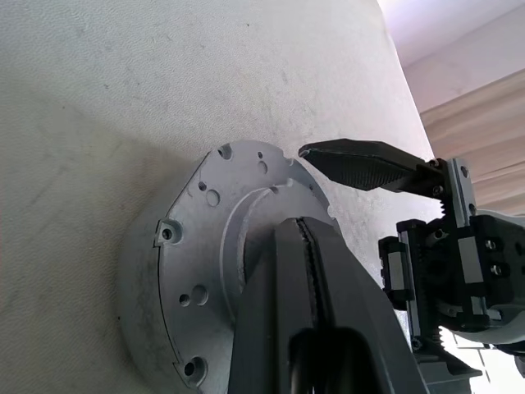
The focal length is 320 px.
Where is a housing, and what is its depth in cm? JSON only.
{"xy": [196, 230], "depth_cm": 9.1}
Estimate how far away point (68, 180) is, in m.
0.100
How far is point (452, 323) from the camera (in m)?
0.137
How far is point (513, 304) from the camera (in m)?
0.122
